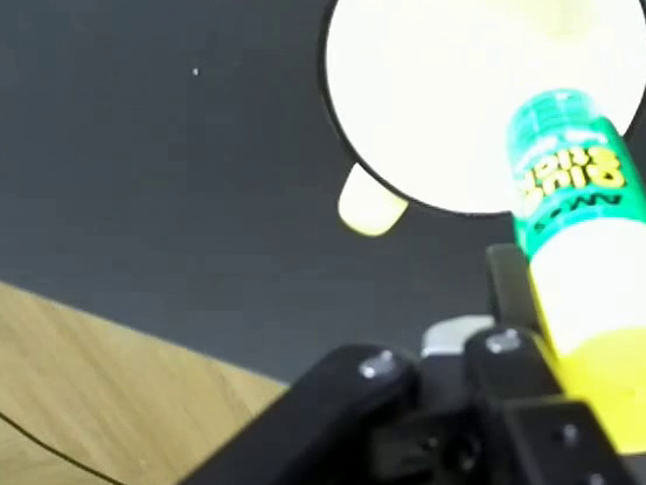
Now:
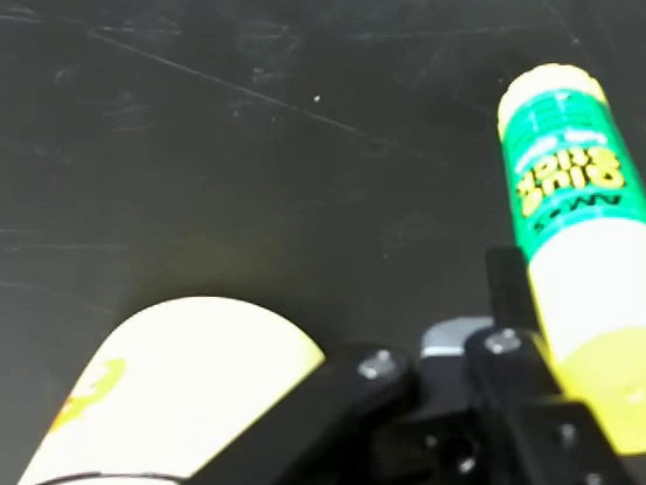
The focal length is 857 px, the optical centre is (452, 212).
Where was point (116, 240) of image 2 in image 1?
out of view
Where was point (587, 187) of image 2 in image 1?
moved
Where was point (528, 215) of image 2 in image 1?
moved
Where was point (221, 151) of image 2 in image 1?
out of view
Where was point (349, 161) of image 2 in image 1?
out of view
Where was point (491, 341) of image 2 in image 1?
on the gripper
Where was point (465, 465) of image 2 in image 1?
on the gripper
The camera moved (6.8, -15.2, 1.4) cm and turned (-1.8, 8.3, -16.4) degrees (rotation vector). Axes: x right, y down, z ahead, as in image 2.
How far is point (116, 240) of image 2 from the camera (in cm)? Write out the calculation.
Same point in image 1: out of view, so can't triangulate
Estimated depth ≈ 27.6 cm
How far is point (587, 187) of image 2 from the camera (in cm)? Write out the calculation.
Same point in image 1: it moved, so can't triangulate
Estimated depth ≈ 17.0 cm
